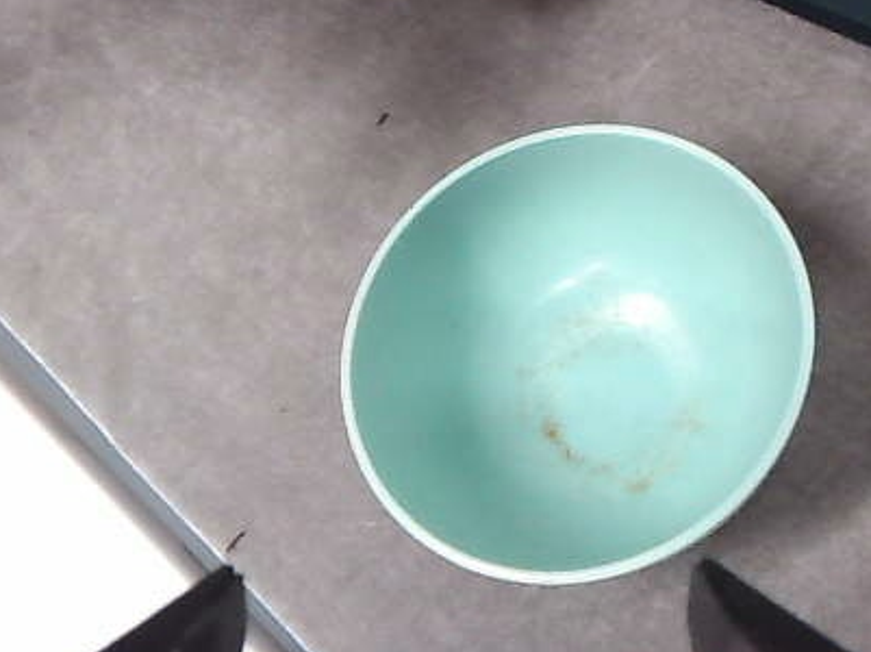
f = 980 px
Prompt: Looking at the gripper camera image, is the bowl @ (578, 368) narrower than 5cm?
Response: no

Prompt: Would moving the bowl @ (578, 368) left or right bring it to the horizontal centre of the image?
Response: left

